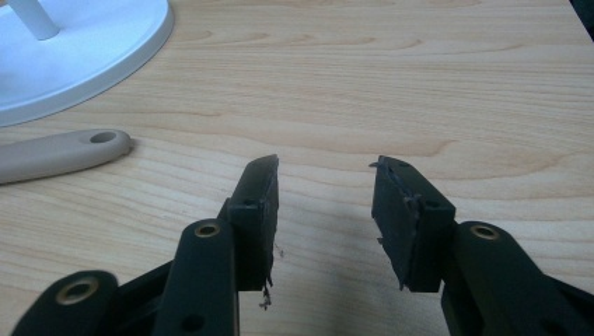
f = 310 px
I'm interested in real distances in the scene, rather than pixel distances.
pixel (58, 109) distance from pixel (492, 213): 27 centimeters
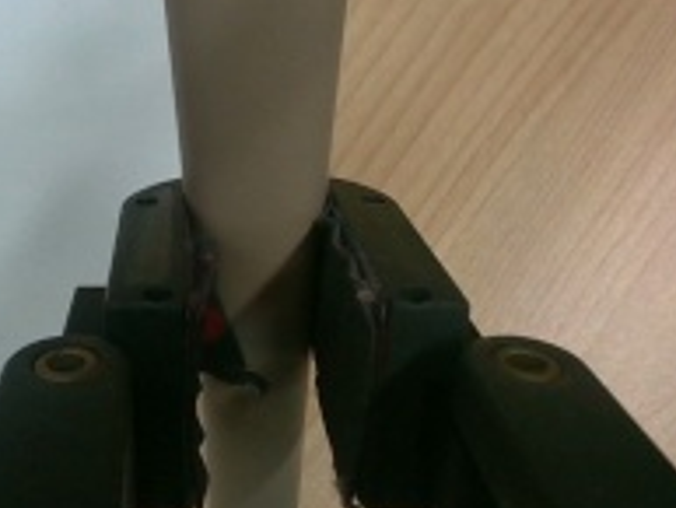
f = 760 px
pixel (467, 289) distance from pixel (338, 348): 12 centimeters
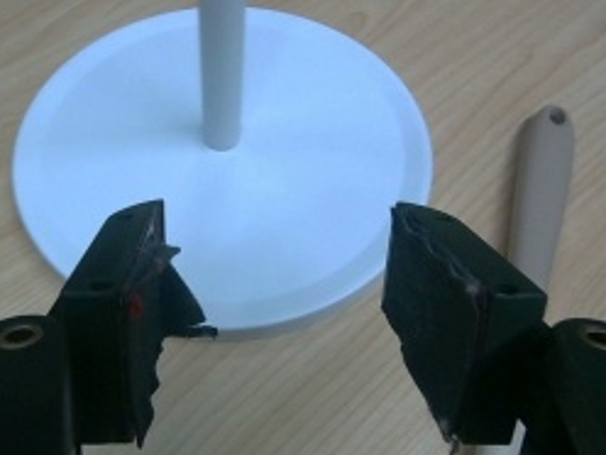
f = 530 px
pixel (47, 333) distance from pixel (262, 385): 16 centimeters
